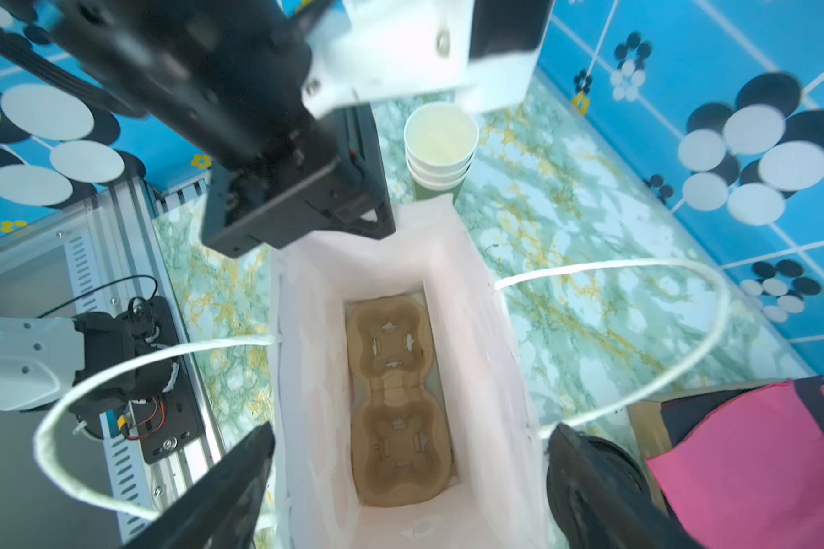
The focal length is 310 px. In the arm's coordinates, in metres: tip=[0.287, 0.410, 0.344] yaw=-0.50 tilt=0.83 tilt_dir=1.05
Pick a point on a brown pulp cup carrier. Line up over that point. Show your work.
Brown pulp cup carrier: at (401, 450)
Spot straight below the gripper: (402, 403)
Offset right in the image ≈ -0.003 m
Offset up in the image ≈ -0.048 m
Image right, in the arm's axes = (cos(yaw), sin(yaw)) = (cos(-0.50), sin(-0.50)) = (0.878, -0.479)
Image up, in the arm's axes = (-sin(yaw), cos(yaw)) = (0.479, 0.878)
Move = offset right × image right + offset up × image up = -0.003 × (0.878, -0.479) + (-0.048) × (0.479, 0.878) = (-0.026, -0.041) m
Target = tip + move = (0.287, 0.410) + (-0.026, -0.041) = (0.261, 0.369) m
Distance to move = √((-0.026)² + (-0.041)²) = 0.049 m
Already lined up (within 0.02 m)? 0.049 ≥ 0.02, so no
